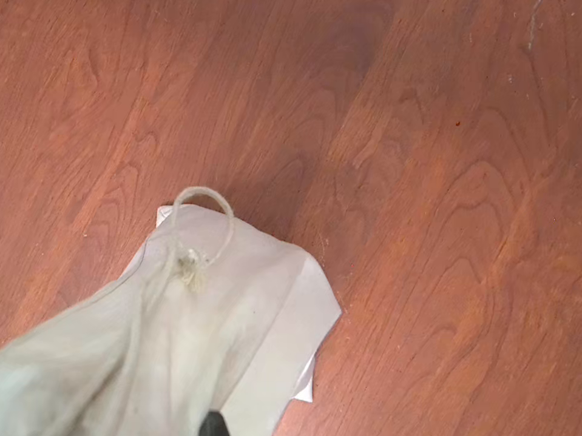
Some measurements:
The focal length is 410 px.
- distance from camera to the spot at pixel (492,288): 0.361 meters
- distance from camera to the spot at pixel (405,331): 0.357 meters
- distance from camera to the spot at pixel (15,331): 0.351 meters
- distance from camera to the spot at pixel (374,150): 0.371 meters
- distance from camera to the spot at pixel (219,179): 0.367 meters
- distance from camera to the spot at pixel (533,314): 0.360 meters
